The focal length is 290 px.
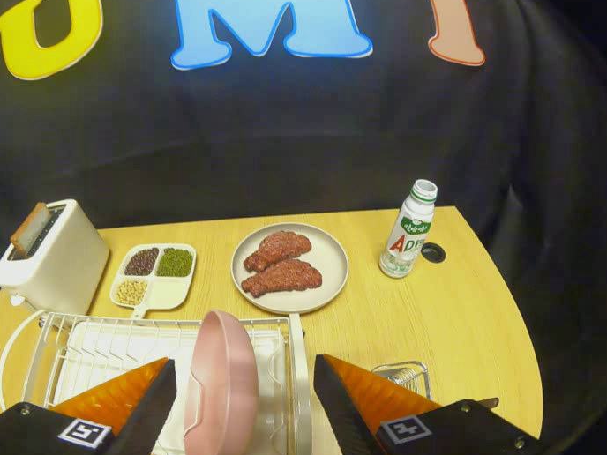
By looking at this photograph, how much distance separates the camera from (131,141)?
1.532 feet

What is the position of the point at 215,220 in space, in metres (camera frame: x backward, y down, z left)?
(-0.627, -0.021, 0.195)

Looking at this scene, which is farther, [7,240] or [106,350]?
[7,240]

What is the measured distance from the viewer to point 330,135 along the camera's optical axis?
0.528 meters

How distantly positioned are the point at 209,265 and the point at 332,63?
0.479 meters

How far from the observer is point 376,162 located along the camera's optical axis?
0.583 meters

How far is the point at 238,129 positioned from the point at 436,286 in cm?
48.7

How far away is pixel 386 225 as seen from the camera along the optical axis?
24.73 inches

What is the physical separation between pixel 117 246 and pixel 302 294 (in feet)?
1.386

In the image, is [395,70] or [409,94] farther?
[409,94]

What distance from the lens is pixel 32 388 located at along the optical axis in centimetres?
19.9

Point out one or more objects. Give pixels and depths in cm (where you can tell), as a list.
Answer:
- white wire dish rack [98,349]
- pink plate [221,393]
- wooden table [451,323]: 41.5 cm
- small wire basket [404,374]

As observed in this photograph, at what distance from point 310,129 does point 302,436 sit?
530mm

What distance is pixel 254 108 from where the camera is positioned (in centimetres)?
47.4

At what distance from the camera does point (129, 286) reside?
43.6 centimetres

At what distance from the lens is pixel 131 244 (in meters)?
0.548

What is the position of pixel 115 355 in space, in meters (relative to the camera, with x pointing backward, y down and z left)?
(-0.324, 0.222, 0.274)

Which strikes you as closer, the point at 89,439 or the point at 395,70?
the point at 89,439
